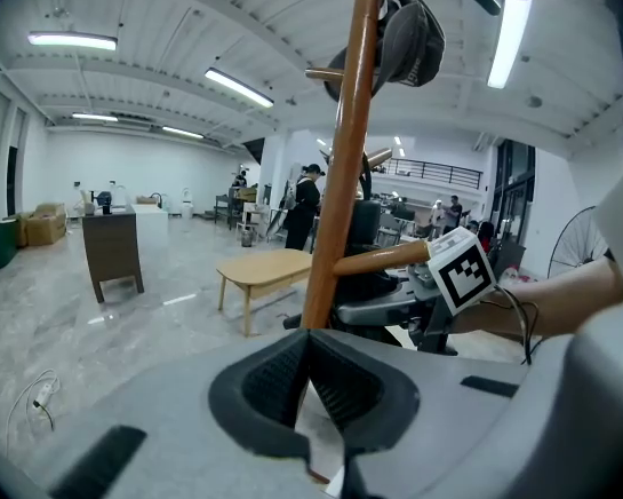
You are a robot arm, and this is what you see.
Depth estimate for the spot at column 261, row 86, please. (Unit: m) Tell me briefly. About 2.18 m from the camera.
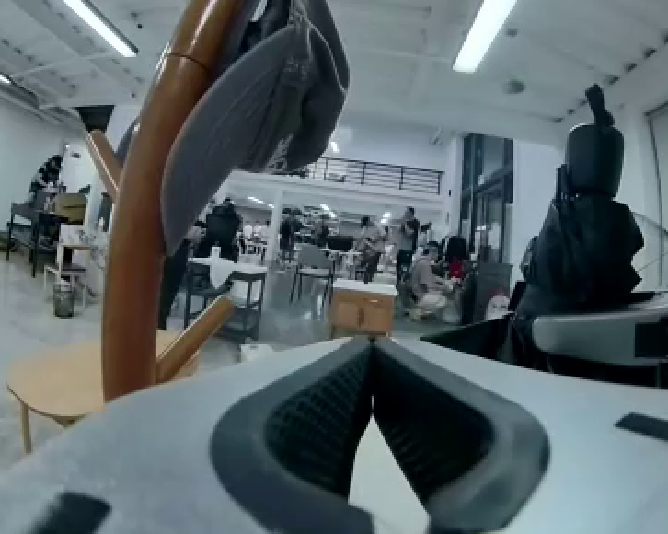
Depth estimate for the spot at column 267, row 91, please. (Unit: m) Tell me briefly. About 0.14 m from the camera.
